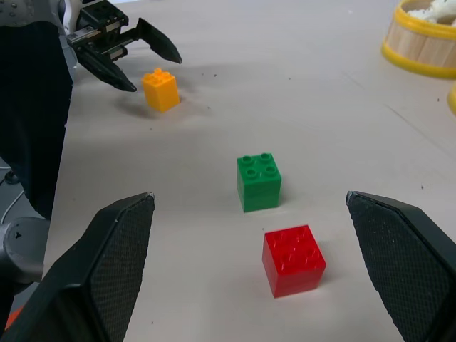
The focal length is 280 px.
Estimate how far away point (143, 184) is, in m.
0.257
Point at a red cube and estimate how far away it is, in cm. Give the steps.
Location: (293, 261)
Edge pixels: (286, 229), (301, 291)
Apparent size = sqrt((301 - 286)^2 + (291 - 229)^2) = 64 px
Physical size ≈ 4.1 cm
Depth = focal length * physical size / apparent size = 280 * 4.1 / 64 = 17.9 cm
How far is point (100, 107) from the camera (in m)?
0.342
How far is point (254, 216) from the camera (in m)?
0.228
